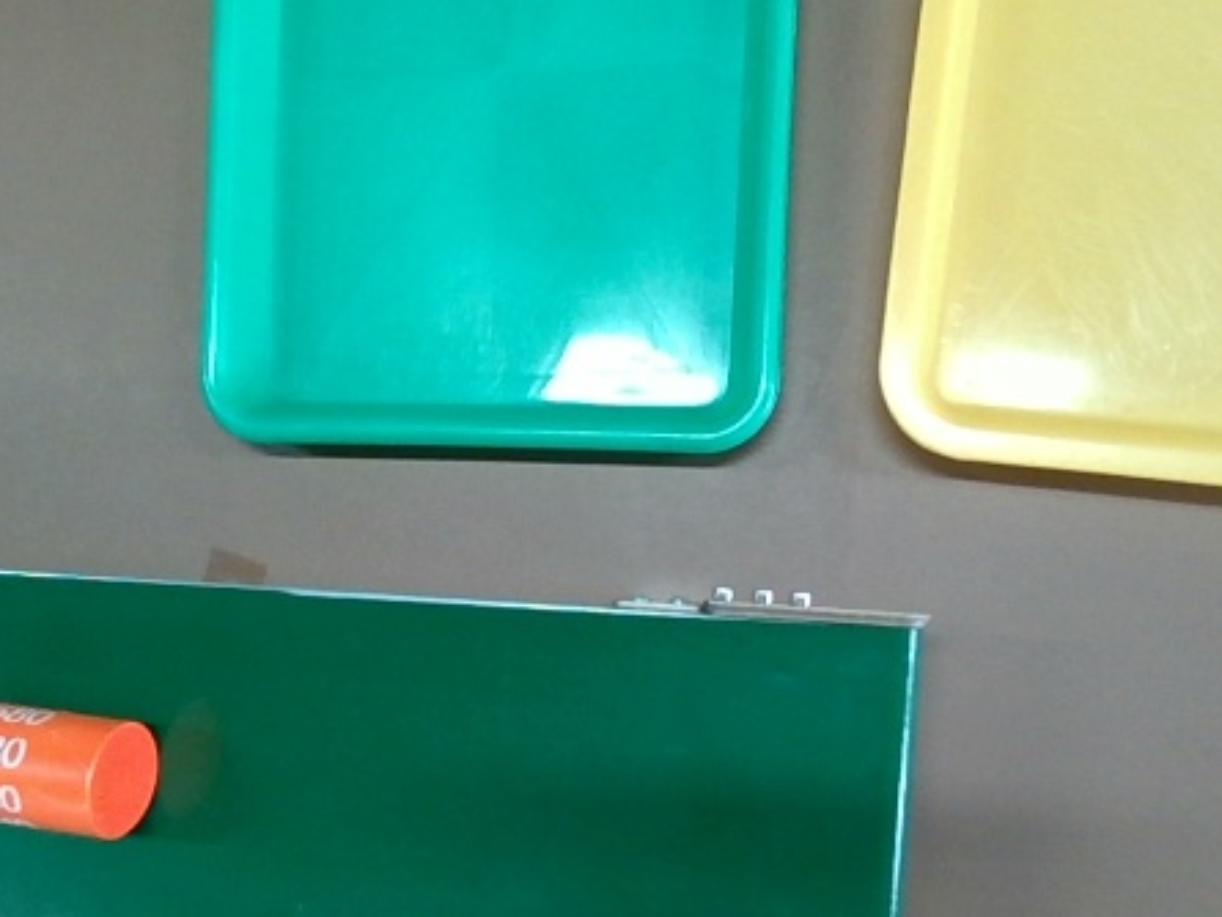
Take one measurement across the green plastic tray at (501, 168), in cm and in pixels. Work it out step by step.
Actual size ~ 25.1 cm
Opposite edges: (209, 193), (786, 203)
Size in pixels = sqrt((786 - 209)**2 + (203 - 193)**2) = 577 px
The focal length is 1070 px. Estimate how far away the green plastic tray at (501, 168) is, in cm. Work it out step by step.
Depth = focal length * actual size / size in pixels = 1070 * 25.1 / 577 = 46.5 cm
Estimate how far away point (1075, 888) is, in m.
0.440
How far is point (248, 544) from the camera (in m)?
0.495
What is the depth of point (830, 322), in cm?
44.7
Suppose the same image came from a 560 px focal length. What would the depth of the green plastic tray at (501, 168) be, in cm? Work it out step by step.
Depth = focal length * actual size / size in pixels = 560 * 25.1 / 577 = 24.4 cm
